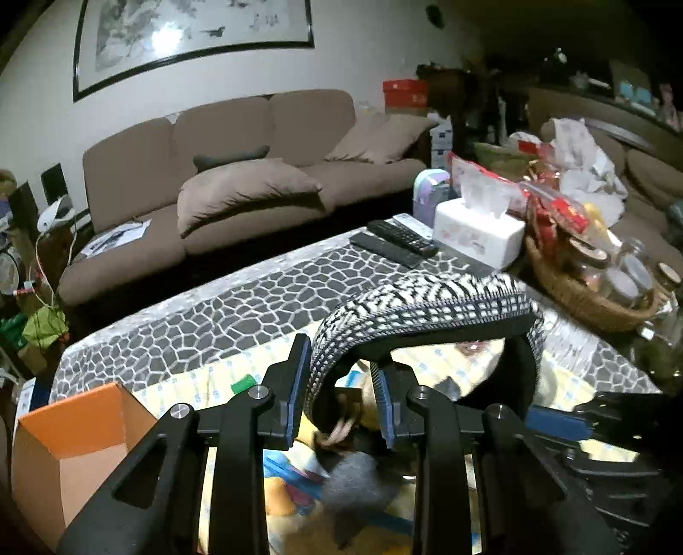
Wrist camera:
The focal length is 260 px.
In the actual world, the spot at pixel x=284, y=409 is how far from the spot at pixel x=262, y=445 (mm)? 14
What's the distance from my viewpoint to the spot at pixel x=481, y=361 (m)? 0.281
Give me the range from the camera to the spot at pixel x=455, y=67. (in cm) 211.1
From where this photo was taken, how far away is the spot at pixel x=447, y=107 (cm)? 181.9
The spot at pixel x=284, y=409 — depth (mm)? 73
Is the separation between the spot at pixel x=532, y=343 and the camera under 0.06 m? No.
